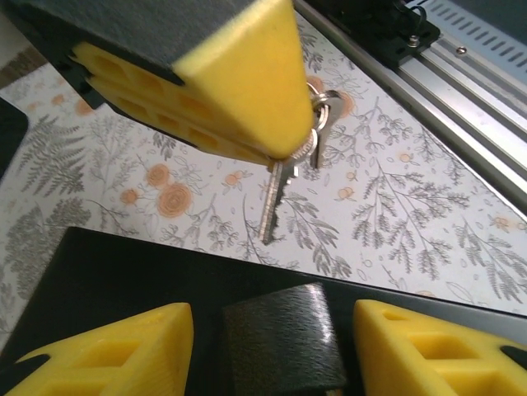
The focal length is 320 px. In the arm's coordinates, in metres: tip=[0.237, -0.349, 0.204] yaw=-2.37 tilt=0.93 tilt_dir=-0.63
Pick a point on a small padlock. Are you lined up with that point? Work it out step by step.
Small padlock: pixel (284, 341)
Spot straight below the gripper: (272, 316)
Error right in the image ~ 0.005 m
Error up in the image ~ -0.008 m
Image right, in the arm's axes = (cos(yaw), sin(yaw)) = (cos(-2.37), sin(-2.37)) = (-0.717, -0.697)
Image up, in the arm's axes = (-sin(yaw), cos(yaw)) = (0.697, -0.717)
Move = error right * image right + error up * image up = 0.005 * (-0.717, -0.697) + (-0.008) * (0.697, -0.717) = (-0.009, 0.002) m
New position = tip + move = (0.237, -0.349) + (-0.009, 0.002) = (0.228, -0.347) m
Length of the move = sqrt((-0.009)**2 + 0.002**2) = 0.009 m
Lined up (within 0.02 m)? 0.009 < 0.02, so yes
